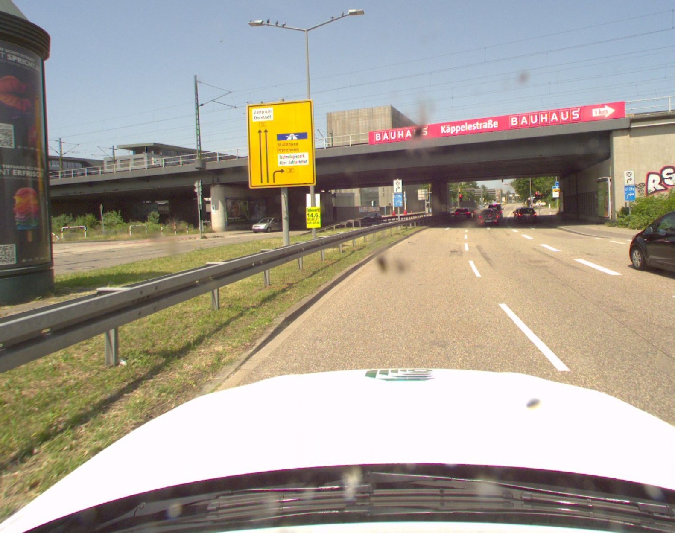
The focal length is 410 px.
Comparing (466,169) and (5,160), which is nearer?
(5,160)

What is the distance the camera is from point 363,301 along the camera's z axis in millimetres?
7485

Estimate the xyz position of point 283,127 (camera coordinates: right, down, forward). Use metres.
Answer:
(-1.88, -4.93, 14.76)

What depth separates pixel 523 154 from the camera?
2791cm

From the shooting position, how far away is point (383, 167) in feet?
111

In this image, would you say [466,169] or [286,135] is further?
[466,169]

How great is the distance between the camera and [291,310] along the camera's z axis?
645 centimetres

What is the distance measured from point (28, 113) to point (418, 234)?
69.7 feet

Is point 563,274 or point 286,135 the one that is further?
point 286,135

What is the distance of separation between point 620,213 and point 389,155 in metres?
17.6

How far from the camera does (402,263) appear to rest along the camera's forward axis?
12362 millimetres

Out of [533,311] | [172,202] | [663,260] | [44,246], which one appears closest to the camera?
[533,311]

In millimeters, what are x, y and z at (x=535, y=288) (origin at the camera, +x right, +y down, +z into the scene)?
(4120, 461, 8196)

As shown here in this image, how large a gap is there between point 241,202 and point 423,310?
41.8 meters

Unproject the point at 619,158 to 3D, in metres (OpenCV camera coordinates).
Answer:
(17.72, -6.54, 23.23)

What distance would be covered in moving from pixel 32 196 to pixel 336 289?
5256mm

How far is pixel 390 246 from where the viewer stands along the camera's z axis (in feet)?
56.9

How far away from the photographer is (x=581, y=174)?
35.0m

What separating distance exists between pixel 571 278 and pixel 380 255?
6.85 metres

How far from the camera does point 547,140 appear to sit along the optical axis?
26.9 metres

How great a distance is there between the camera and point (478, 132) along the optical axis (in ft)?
89.9

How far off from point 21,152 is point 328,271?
236 inches

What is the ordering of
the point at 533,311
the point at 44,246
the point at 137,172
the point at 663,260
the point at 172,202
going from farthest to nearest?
the point at 172,202 → the point at 137,172 → the point at 663,260 → the point at 44,246 → the point at 533,311
